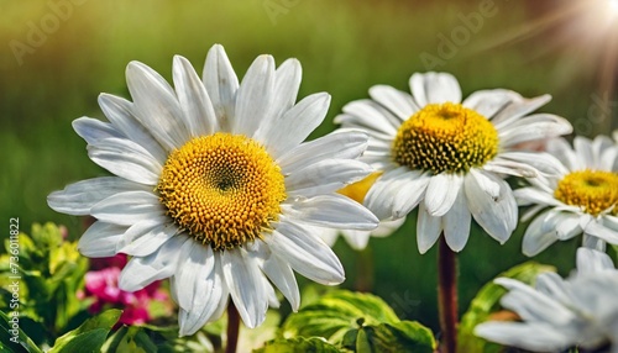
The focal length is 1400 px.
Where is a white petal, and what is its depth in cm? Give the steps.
Location: (89, 194)
Edges: (48, 204), (151, 188)
Apparent span = sqrt((151 - 48)^2 + (204 - 188)^2) = 104 px
Real span ≈ 2.2 cm
Depth = focal length * real span / apparent span = 1400 * 2.2 / 104 = 29.6 cm
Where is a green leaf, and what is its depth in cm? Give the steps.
Location: (338, 315)
Edges: (282, 326), (389, 306)
Apparent span = sqrt((389 - 282)^2 + (326 - 306)^2) = 109 px
Real span ≈ 2.6 cm
Depth = focal length * real span / apparent span = 1400 * 2.6 / 109 = 33.4 cm
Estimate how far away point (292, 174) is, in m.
0.305
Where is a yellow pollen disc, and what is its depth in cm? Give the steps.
Location: (221, 189)
Edges: (161, 174), (279, 204)
Apparent span = sqrt((279 - 161)^2 + (204 - 174)^2) = 122 px
Real span ≈ 2.6 cm
Depth = focal length * real span / apparent span = 1400 * 2.6 / 122 = 29.8 cm
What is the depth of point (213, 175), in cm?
30.2
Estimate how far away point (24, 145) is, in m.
0.471
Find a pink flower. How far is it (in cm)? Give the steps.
Location: (116, 295)
Edges: (88, 272), (151, 317)
Apparent span = sqrt((151 - 88)^2 + (317 - 272)^2) = 77 px
Real span ≈ 2.0 cm
Depth = focal length * real span / apparent span = 1400 * 2.0 / 77 = 36.4 cm
